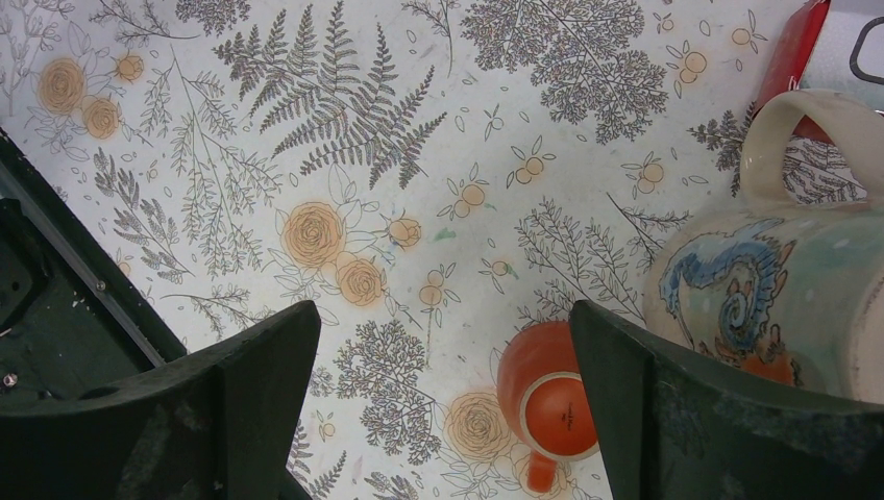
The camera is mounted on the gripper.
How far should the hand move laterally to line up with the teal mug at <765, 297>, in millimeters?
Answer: Measured sideways from the fingers, the position of the teal mug at <765, 297> is 92 millimetres right.
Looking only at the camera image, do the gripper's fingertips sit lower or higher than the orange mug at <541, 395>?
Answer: In the camera image, the gripper's fingertips appear higher than the orange mug at <541, 395>.
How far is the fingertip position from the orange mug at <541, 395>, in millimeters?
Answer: Measured at the fingertips, my distance to the orange mug at <541, 395> is 71 millimetres.
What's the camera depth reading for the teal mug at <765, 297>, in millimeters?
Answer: The range from the camera to the teal mug at <765, 297> is 127 millimetres.
